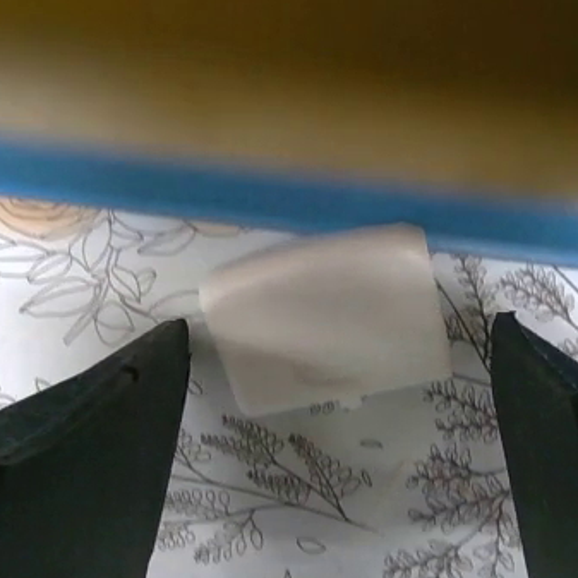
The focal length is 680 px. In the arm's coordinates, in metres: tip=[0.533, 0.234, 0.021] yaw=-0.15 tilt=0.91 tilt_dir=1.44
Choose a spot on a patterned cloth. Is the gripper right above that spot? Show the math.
Patterned cloth: pixel (323, 530)
Going straight down, the gripper lands at: (339, 337)
Offset right in the image ≈ -0.003 m
Offset up in the image ≈ -0.045 m
Image right, in the arm's axes = (cos(yaw), sin(yaw)) = (cos(-0.15), sin(-0.15)) = (0.989, -0.149)
Image up, in the arm's axes = (-sin(yaw), cos(yaw)) = (0.149, 0.989)
Move = offset right × image right + offset up × image up = -0.003 × (0.989, -0.149) + (-0.045) × (0.149, 0.989) = (-0.010, -0.044) m
New position = tip + move = (0.533, 0.234) + (-0.010, -0.044) = (0.523, 0.190) m
Distance to move = √((-0.010)² + (-0.044)²) = 0.045 m
Lined up (within 0.02 m)? 0.045 ≥ 0.02, so no
